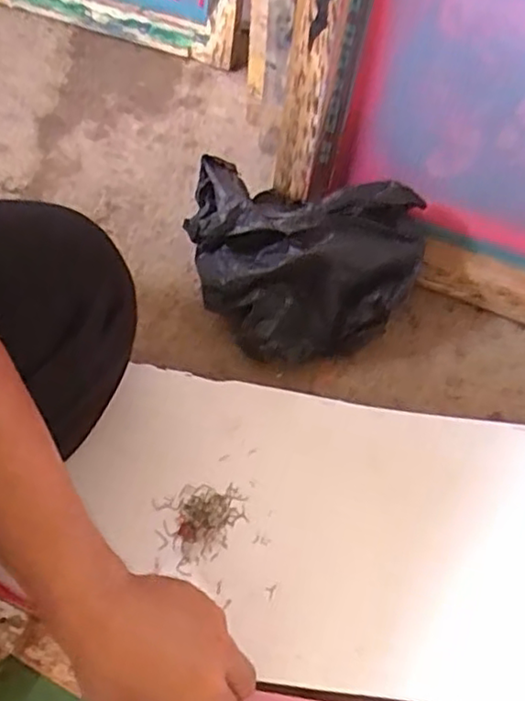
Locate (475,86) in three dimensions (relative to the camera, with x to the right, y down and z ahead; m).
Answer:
(0.171, -0.211, 0.513)

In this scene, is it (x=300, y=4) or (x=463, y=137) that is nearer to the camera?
(x=300, y=4)

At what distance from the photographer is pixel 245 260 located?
0.566 metres

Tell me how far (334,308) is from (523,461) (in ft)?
0.696

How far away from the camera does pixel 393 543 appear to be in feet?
1.740

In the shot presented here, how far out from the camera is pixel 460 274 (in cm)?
61.4

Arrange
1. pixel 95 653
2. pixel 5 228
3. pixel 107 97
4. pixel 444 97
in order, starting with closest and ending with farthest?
pixel 95 653 < pixel 5 228 < pixel 444 97 < pixel 107 97

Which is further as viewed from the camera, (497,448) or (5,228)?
(497,448)

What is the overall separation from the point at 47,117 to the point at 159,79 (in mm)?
139

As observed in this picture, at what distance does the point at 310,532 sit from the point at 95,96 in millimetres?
538

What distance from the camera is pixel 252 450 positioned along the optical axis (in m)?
0.554

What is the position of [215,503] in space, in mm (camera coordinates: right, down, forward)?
(-38, 125, 536)

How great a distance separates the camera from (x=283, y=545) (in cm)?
52.5

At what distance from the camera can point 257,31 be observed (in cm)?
63.5

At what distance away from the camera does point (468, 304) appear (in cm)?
62.4

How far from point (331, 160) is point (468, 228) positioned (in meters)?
0.145

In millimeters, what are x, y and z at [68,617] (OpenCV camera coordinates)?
(-113, 156, 383)

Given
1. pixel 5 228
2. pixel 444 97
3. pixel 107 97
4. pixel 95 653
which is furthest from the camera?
pixel 107 97

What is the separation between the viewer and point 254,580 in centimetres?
51.3

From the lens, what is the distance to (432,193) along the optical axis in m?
0.599

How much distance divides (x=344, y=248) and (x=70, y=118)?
382mm

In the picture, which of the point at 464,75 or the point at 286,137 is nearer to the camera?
the point at 464,75

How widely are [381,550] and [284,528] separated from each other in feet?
0.267
